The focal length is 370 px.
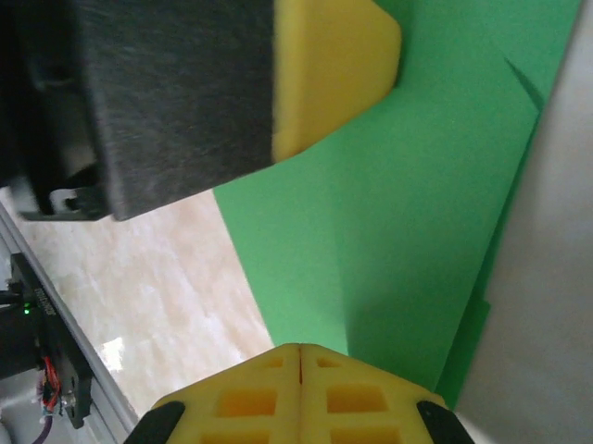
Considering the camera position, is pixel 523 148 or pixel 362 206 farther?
pixel 362 206

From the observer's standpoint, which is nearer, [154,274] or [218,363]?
[218,363]

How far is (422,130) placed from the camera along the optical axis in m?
0.086

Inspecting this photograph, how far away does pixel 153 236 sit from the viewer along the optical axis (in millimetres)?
183

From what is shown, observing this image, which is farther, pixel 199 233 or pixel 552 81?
pixel 199 233

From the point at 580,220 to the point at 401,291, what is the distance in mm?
42

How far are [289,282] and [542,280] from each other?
0.072m

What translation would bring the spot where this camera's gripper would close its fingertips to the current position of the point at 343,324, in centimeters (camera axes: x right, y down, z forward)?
(1.3, -0.6, 1.7)

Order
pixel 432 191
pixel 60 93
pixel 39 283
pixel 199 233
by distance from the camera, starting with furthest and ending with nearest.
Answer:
pixel 39 283, pixel 199 233, pixel 432 191, pixel 60 93

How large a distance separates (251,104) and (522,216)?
59mm

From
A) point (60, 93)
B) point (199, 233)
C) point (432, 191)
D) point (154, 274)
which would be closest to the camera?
point (60, 93)

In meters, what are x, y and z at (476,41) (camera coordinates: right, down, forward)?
(0.038, -0.039, 0.075)

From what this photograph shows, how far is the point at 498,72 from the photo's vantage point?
0.242ft

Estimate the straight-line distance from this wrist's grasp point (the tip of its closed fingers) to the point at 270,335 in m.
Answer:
0.042

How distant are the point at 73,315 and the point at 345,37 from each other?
0.315m

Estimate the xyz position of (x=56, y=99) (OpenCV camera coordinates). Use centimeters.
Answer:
(-4.5, -2.4, 6.7)

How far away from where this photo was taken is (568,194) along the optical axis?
0.226 ft

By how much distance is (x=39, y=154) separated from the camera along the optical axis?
0.070 metres

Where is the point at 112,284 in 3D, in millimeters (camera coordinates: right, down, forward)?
(-116, 37, 229)

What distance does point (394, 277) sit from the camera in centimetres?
9.6

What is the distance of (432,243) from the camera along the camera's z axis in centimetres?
8.8

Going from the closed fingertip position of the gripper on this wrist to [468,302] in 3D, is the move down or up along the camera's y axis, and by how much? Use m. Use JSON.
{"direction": "up", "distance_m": 0.018}

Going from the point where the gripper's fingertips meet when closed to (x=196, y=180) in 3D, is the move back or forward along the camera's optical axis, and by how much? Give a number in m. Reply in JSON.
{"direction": "back", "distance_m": 0.025}

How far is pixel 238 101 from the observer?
63 millimetres

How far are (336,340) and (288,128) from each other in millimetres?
72

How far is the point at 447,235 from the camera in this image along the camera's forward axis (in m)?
0.086

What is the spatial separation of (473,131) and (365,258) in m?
0.042
